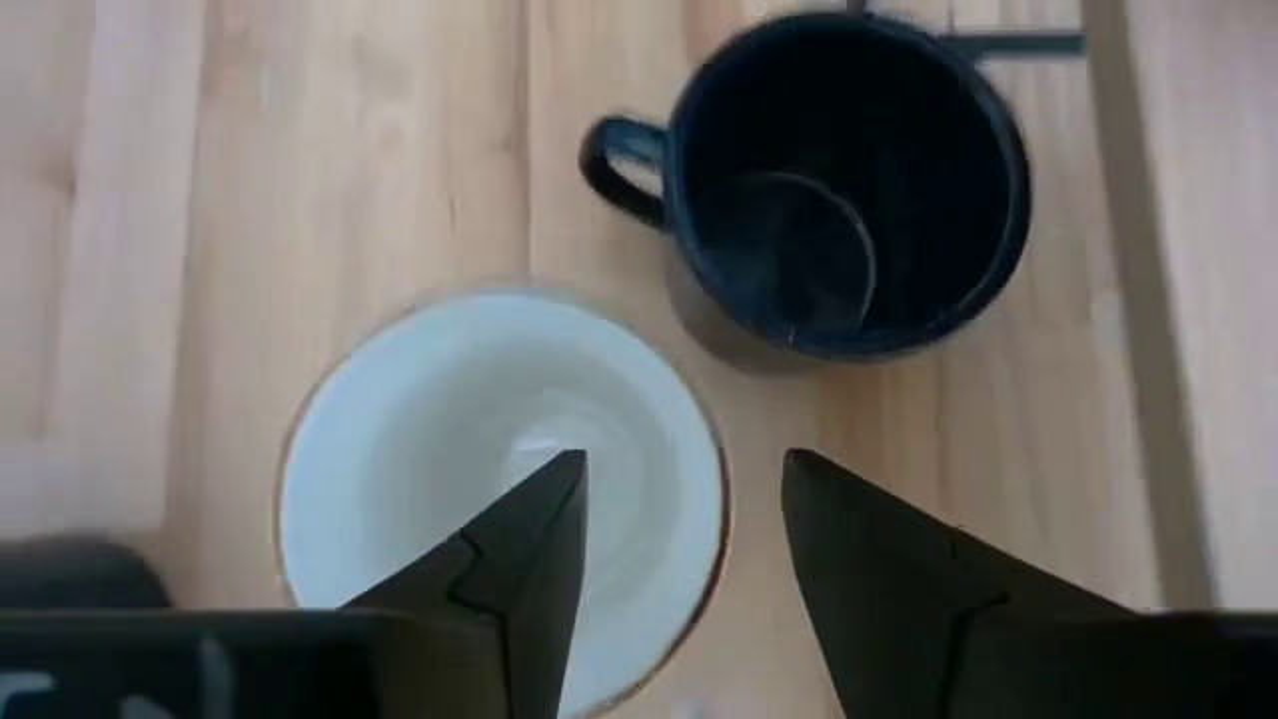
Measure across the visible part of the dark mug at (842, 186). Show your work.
Physical size ≈ 13.3 cm
Opposite edges: (592, 186), (1029, 186)
Apparent size = 1029 - 592 = 437 px
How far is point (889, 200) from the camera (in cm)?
24.3
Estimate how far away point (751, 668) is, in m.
0.24
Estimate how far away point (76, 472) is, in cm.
24.1
